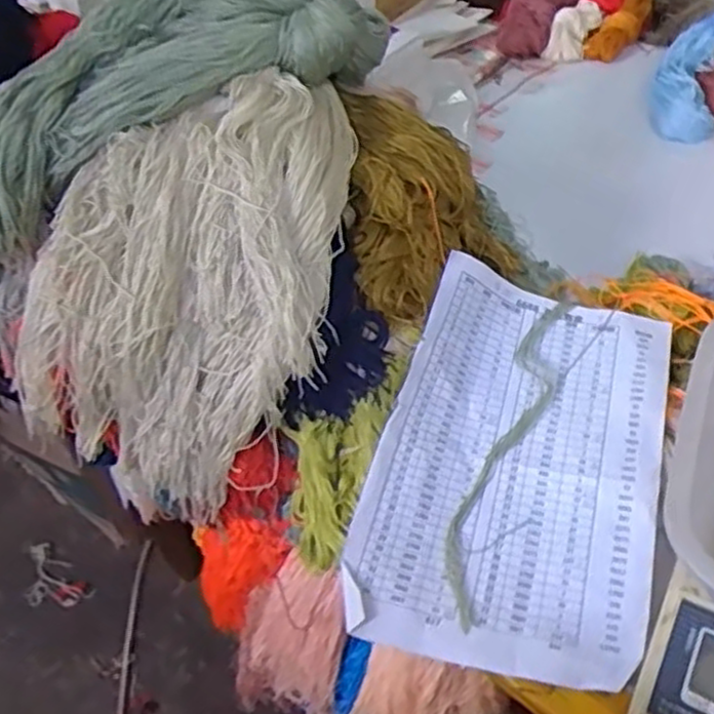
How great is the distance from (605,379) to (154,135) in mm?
384

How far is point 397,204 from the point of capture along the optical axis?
0.541 metres

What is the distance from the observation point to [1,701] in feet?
3.998

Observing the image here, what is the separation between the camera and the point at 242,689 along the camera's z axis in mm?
890

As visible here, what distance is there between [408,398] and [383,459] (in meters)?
0.048

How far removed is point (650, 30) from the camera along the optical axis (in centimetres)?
112.1

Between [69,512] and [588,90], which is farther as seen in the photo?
[69,512]

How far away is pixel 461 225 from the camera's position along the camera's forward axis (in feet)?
1.972

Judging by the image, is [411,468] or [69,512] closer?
[411,468]

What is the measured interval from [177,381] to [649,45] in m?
0.960

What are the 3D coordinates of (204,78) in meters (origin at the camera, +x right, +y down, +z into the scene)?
(-0.108, -0.202, 0.533)

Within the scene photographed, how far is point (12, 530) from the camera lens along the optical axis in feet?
4.617

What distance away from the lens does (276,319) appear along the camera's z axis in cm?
52.3

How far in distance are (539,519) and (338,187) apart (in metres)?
0.279

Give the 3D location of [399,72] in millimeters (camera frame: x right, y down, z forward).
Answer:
(58, -388, 969)

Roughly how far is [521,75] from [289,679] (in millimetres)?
845

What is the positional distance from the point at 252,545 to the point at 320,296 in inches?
13.52

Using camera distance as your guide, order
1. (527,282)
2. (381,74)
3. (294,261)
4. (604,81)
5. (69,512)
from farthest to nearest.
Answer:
(69,512)
(604,81)
(381,74)
(527,282)
(294,261)

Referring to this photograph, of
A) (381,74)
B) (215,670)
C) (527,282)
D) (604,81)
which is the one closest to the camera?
(527,282)

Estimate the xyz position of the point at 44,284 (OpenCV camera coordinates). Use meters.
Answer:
(-0.213, -0.053, 0.543)

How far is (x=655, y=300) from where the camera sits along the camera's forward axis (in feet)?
1.999

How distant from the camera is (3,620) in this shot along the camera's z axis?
1288mm

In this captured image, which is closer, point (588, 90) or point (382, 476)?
point (382, 476)
